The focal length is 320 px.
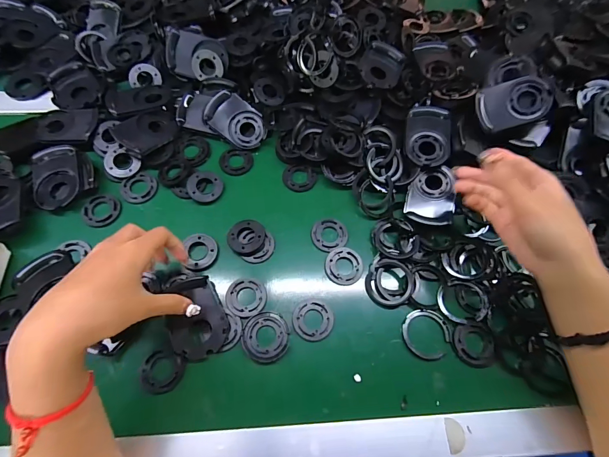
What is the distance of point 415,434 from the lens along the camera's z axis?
0.309 meters

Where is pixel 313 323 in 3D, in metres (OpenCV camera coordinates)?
(0.010, 0.103, 0.350)

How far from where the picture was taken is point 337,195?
0.458 meters

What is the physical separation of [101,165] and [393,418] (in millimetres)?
452

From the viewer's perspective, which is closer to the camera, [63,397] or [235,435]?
[63,397]

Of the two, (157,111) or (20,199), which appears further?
(157,111)

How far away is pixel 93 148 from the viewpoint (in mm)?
427

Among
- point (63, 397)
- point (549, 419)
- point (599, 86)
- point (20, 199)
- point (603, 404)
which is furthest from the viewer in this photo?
point (599, 86)

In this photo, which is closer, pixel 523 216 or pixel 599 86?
pixel 523 216

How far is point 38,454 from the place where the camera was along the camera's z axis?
8.65 inches

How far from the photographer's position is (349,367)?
333 millimetres

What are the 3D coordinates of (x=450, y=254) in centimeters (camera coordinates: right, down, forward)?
(17.5, 3.1, 38.9)

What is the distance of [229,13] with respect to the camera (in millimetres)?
484

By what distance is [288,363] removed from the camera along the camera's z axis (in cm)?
33.3

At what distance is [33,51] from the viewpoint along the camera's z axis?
47.9 cm

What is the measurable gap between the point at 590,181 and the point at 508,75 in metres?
0.164

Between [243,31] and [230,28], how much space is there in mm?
26

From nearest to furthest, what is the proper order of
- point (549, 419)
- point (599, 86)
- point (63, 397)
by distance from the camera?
point (63, 397) < point (549, 419) < point (599, 86)

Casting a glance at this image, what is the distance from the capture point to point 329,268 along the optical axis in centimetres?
37.8

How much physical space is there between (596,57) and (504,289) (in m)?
0.348

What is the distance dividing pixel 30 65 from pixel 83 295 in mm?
451

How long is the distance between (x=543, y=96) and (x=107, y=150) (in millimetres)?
552

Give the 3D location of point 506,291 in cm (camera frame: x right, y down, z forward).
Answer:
(23.0, 7.1, 36.9)
